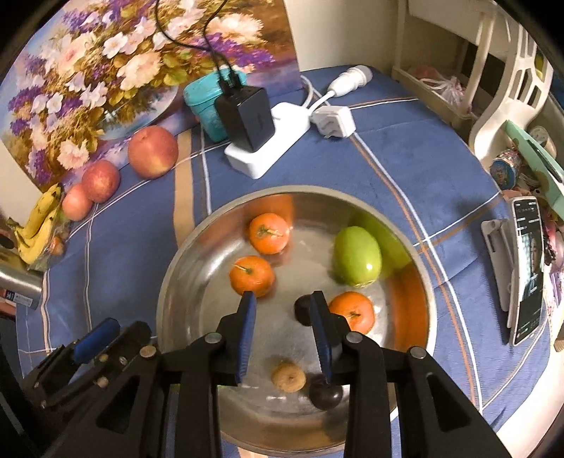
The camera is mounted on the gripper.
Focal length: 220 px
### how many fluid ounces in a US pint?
16 US fluid ounces

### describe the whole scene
A shiny metal bowl with orange, green, dark and tan round fruit sits on a blue striped cloth, with black gripper fingers reaching in from the bottom. Behind it are a white power strip with a black adapter, a teal container and a floral picture. Reddish fruit and bananas are on the left, and a phone-like device and some clutter are on the right.

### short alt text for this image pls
Black gripper above a metal bowl of fruit on a blue tablecloth.

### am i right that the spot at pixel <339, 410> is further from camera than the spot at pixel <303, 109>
no

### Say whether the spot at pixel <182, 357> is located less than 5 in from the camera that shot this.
yes

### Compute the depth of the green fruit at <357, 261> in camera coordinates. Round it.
It's about 6 in away.

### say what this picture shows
A black robot gripper reaches over a wide metal bowl holding a few pieces of fruit on a blue striped tablecloth.

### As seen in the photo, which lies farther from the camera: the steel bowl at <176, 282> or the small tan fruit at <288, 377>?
The steel bowl lies farther out.

